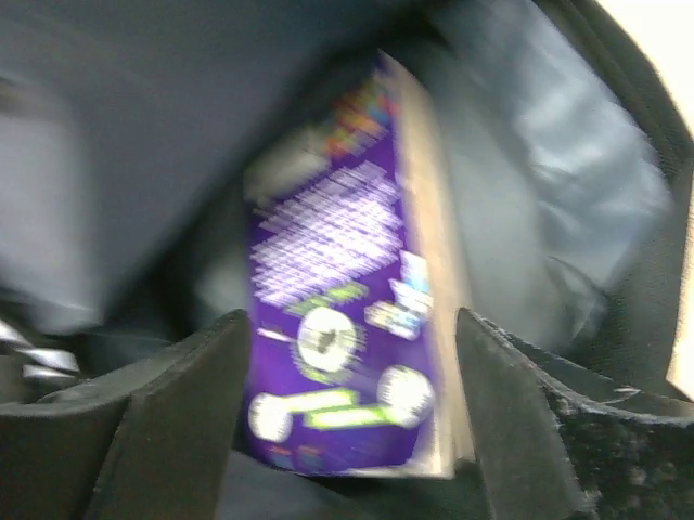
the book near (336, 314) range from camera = 8.3 inches
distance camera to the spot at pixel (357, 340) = 7.9 inches
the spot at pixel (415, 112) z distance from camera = 8.4 inches
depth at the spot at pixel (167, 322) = 10.9 inches
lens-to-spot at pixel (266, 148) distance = 11.0 inches
